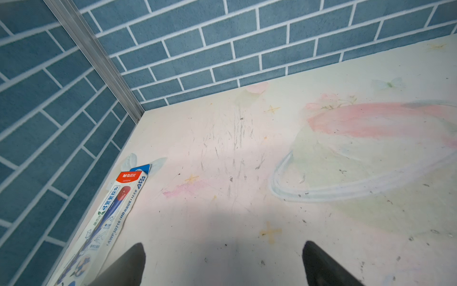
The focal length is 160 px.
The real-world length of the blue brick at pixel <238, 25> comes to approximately 0.12 m.
